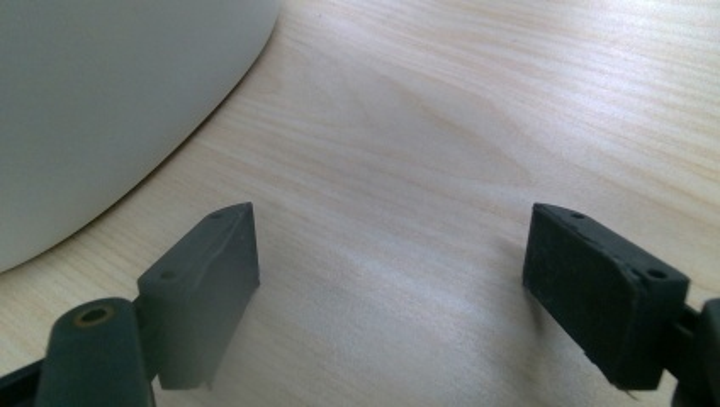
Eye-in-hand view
Input: checking depth order, the spot at (126, 268) or the spot at (551, 245) nearer the camera?
Output: spot at (551, 245)
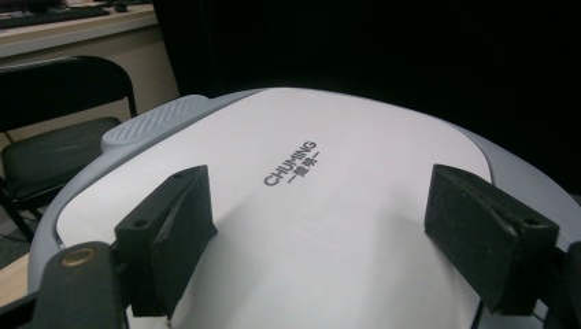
Input: checking depth order, the spot at (92, 74) or the spot at (148, 73) nearer the camera?
Output: spot at (92, 74)
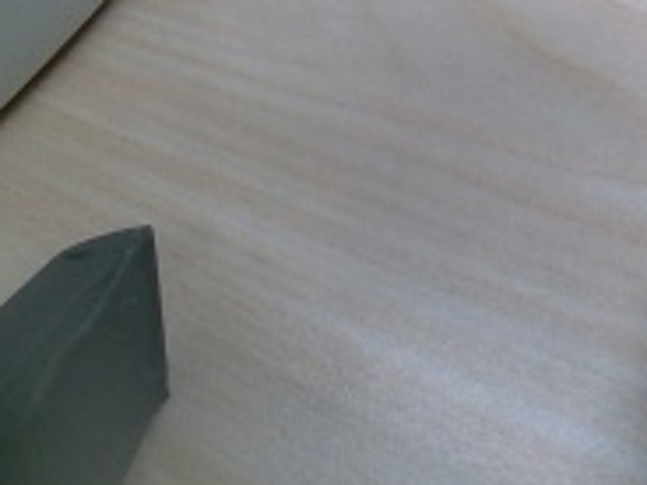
Input: checking depth order, the spot at (251, 419) or the spot at (15, 339) nearer the camera?
Output: spot at (15, 339)
